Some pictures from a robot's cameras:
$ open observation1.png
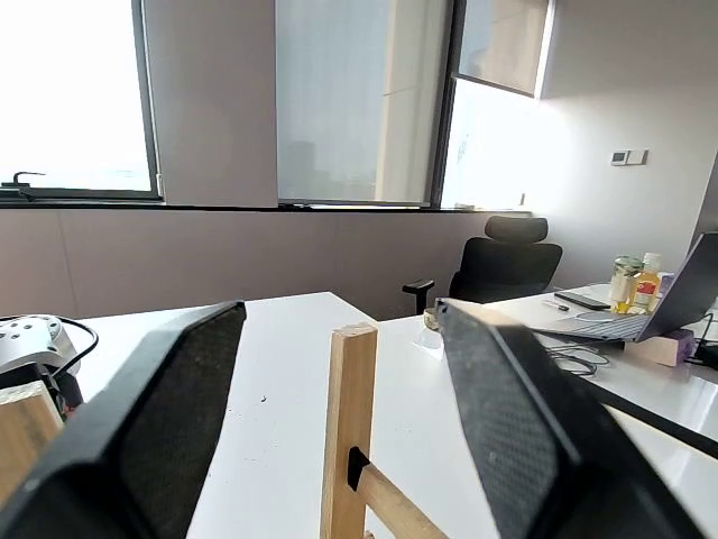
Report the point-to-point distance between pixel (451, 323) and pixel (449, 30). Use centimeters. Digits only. 197.6
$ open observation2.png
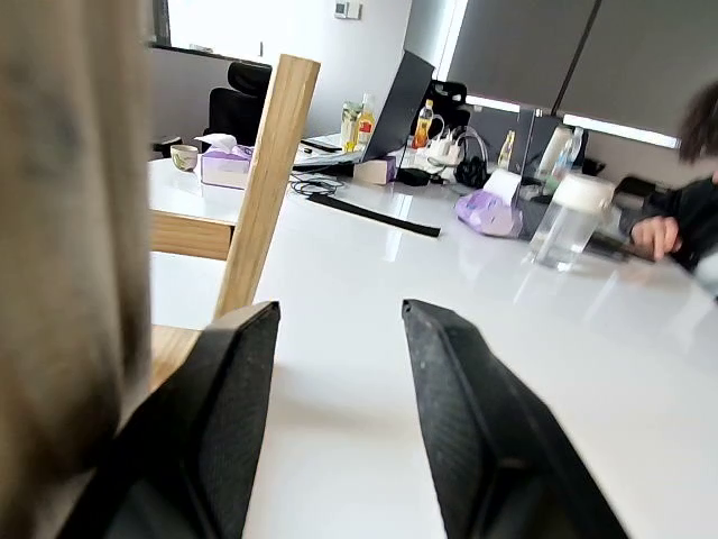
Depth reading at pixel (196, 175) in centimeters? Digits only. 69.9
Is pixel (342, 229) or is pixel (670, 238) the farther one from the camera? pixel (670, 238)
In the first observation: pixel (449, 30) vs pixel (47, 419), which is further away pixel (449, 30)
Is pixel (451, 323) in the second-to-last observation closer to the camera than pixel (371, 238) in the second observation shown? Yes.
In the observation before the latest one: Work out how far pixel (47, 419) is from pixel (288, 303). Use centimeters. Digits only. 74.9
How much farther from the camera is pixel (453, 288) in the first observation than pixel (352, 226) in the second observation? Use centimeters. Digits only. 116.0
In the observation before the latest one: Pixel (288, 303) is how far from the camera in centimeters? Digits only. 91.9
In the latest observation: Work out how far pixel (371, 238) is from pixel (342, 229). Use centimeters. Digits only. 5.5
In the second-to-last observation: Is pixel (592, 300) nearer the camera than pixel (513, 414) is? No.
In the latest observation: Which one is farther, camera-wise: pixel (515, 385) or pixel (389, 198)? pixel (389, 198)
